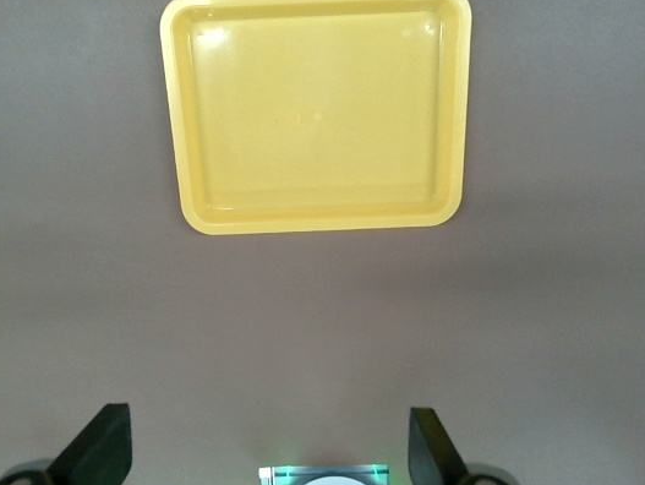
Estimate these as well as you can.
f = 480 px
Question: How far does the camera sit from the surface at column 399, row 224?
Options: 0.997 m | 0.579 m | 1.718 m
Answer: 0.579 m

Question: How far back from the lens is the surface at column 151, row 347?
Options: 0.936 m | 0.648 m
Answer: 0.648 m

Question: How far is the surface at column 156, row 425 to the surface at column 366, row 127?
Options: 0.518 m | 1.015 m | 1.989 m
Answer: 0.518 m

